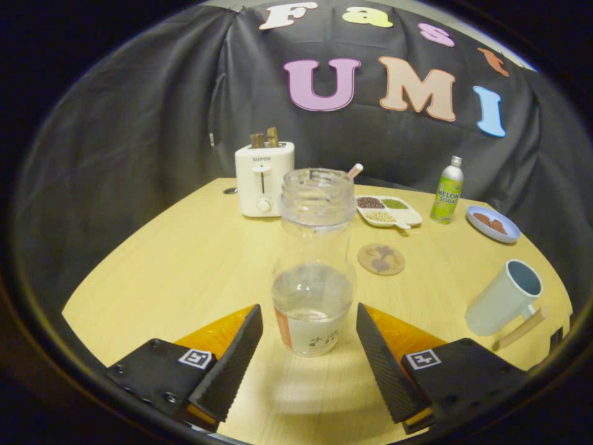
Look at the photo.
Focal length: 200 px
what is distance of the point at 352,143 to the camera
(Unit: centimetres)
Close to 74.3cm.
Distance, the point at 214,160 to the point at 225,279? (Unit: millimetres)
About 719mm, straight-line.
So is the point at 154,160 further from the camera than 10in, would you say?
yes
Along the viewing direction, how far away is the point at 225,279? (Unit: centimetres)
Estimated at 27.9cm.
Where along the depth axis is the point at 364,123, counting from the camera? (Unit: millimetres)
Close to 690mm.
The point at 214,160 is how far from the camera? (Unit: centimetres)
Roughly 81.0cm.
